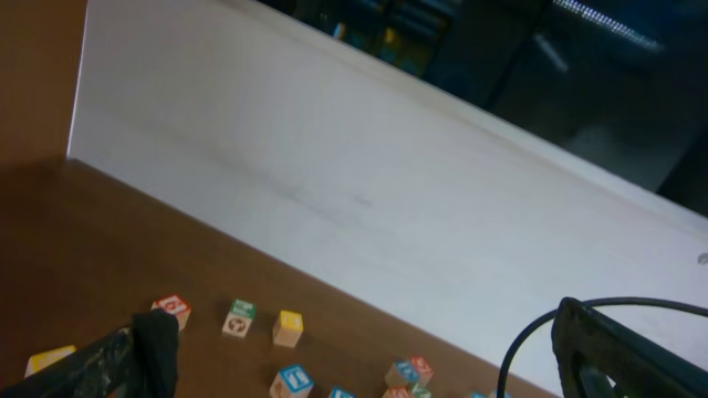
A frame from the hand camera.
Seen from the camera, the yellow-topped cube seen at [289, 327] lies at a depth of 46cm.
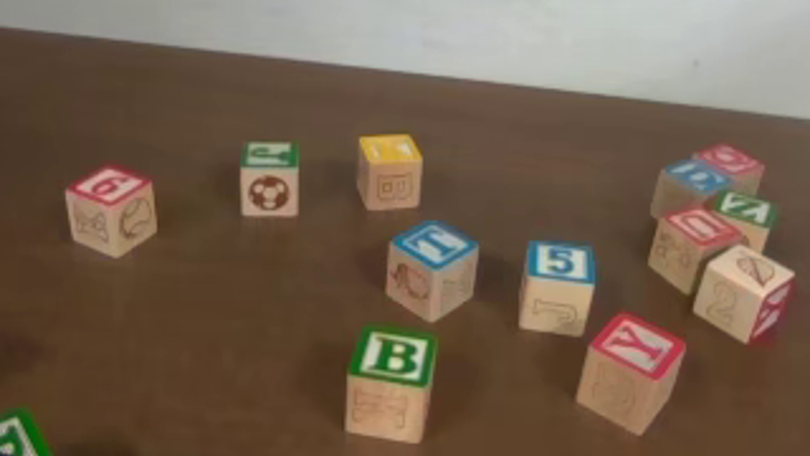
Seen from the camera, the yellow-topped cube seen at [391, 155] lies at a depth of 45cm.
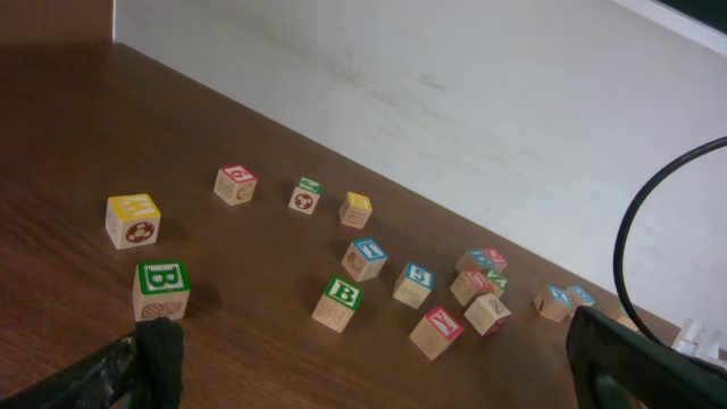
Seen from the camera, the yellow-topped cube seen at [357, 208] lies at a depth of 45cm.
